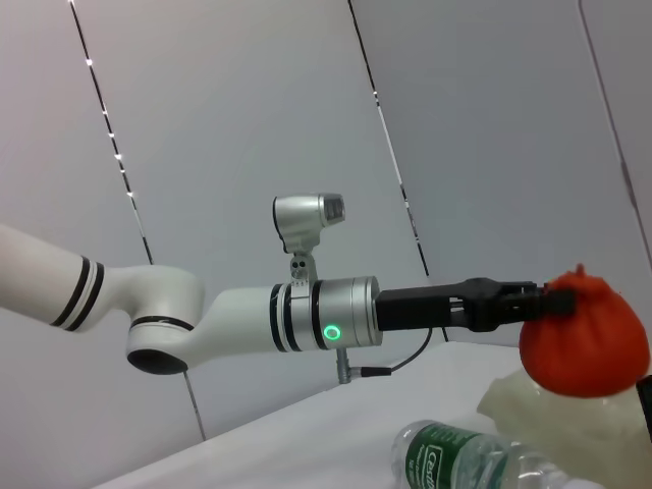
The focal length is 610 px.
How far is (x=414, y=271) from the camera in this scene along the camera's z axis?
97.7 centimetres

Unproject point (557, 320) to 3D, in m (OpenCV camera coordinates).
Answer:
(0.167, 0.055, 0.461)

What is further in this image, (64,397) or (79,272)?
(64,397)

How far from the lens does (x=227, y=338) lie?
53.3 centimetres

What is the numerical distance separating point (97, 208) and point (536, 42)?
0.58 meters

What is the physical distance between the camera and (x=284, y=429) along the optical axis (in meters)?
0.78

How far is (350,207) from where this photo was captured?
37.26 inches

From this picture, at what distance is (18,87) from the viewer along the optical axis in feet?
2.64

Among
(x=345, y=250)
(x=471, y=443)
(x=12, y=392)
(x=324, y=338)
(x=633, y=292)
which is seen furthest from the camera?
(x=345, y=250)

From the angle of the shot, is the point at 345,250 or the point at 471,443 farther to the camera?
the point at 345,250

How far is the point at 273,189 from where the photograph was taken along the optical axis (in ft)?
2.98

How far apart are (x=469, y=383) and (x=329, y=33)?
0.56 metres

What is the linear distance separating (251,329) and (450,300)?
6.67 inches

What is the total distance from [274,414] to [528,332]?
0.48 metres

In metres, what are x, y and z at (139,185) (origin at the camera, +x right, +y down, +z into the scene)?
(-0.265, -0.082, 0.849)

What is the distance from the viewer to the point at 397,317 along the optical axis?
0.50m

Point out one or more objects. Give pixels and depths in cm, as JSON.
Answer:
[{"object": "plate", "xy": [540, 409], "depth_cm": 50.7}, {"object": "orange", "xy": [583, 334], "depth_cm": 44.7}, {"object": "bottle", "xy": [458, 459], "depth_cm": 43.2}]

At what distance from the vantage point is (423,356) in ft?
3.10
